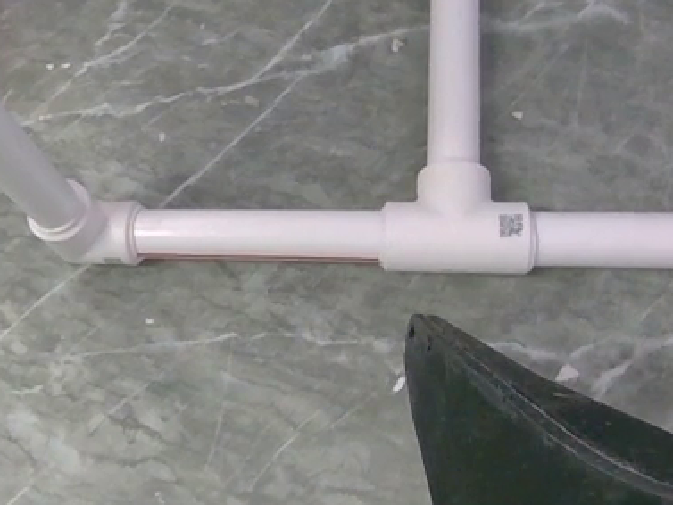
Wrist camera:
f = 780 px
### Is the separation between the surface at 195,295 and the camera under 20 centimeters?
No.

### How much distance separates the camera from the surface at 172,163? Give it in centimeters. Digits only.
42.5

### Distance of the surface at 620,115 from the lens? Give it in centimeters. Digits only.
41.6

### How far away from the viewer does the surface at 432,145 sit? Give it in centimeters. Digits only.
39.0

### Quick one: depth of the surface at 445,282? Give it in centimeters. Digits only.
39.3

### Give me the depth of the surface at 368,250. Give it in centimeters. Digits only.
37.6

